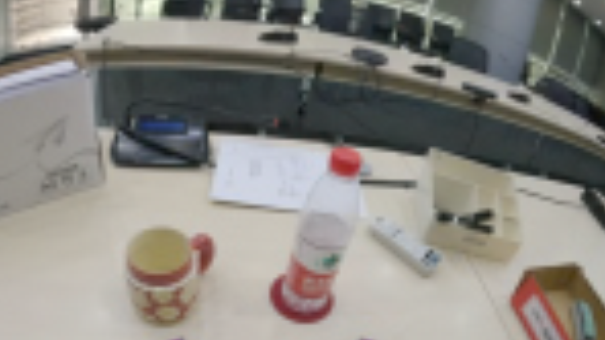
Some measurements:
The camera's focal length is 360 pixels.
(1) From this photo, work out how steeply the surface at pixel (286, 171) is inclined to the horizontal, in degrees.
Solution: Roughly 3 degrees
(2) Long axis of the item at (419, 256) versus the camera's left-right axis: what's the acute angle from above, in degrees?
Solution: Roughly 41 degrees
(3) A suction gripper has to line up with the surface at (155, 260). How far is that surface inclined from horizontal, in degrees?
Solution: Roughly 3 degrees
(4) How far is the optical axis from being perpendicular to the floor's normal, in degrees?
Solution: Roughly 30 degrees
